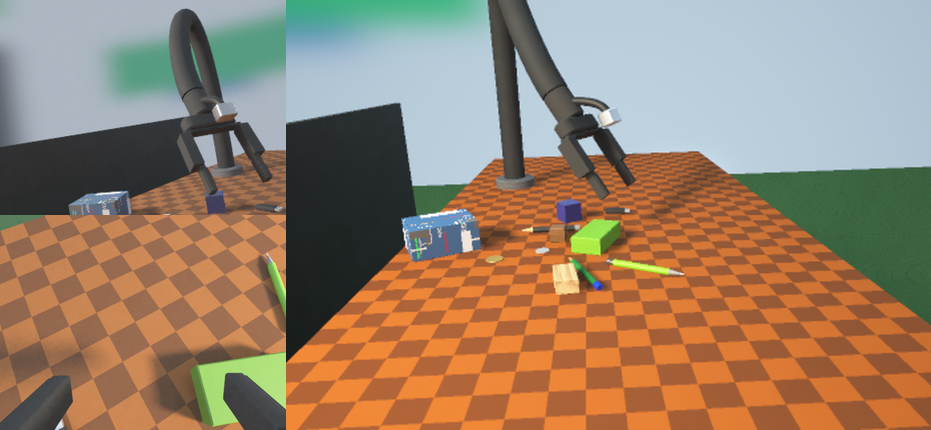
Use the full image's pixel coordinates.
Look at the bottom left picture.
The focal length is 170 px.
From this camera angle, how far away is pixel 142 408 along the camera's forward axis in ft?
0.50

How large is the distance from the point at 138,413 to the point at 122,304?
0.376 feet

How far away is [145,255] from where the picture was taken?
23.1 centimetres

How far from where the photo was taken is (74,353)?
17.6cm

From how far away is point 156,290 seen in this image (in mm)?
207

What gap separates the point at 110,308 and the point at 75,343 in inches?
2.06

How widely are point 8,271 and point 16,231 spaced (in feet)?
0.24

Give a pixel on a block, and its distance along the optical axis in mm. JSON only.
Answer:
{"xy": [267, 372], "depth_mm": 138}

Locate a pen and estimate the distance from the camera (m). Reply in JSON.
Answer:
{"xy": [283, 297], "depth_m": 0.189}

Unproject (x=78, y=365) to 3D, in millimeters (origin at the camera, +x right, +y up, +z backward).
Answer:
(-64, -42, -171)

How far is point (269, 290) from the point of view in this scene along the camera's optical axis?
7.98 inches

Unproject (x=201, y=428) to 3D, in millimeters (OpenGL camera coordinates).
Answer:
(51, -91, -144)

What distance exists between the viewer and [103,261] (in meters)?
0.23

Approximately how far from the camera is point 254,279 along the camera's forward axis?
210 mm

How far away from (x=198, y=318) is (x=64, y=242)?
8.17 inches

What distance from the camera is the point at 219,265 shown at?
0.22m
